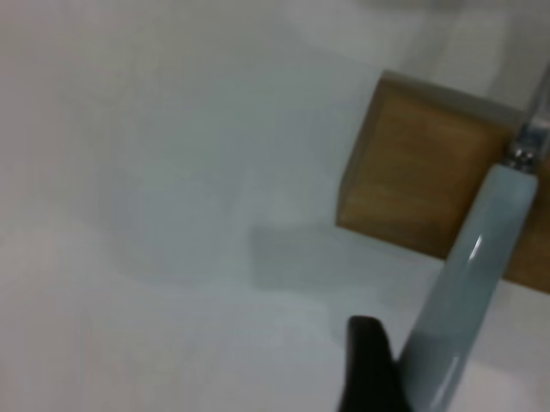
Operator: Depth estimate for pixel <333, 347>, please. I need it in cm. Tell me briefly.
Robot: From where the picture was taken, pixel <333, 347> is about 16.3 centimeters away.
Operator: How far back from the lens is pixel <62, 325>? I need it in cm. Tell me briefly.
Robot: From the viewpoint of this photo, pixel <62, 325> is 17.5 centimeters away.
Operator: distance from camera to pixel <515, 204>? I need it in cm. Tell me briefly.
Robot: Measured from the camera, pixel <515, 204> is 11.8 centimeters away.
Operator: Please estimate how far pixel <345, 22> lies from pixel <333, 347>. I need it in cm. Tell me briefly.
Robot: The real-world distance between pixel <345, 22> and pixel <333, 347> is approximately 9.5 centimeters.
Operator: How far off is pixel <515, 204> from pixel <269, 73>? I need it in cm. Tell me briefly.
Robot: The segment joining pixel <269, 73> and pixel <515, 204> has a length of 6.7 centimeters.
Operator: what is distance of pixel <336, 15> to the camera
I need it in cm. Tell me briefly.
Robot: Pixel <336, 15> is at a depth of 12.9 centimeters.
Operator: What is the depth value of pixel <345, 22>? I need it in cm. Tell me briefly.
Robot: Pixel <345, 22> has a depth from the camera of 12.9 centimeters.
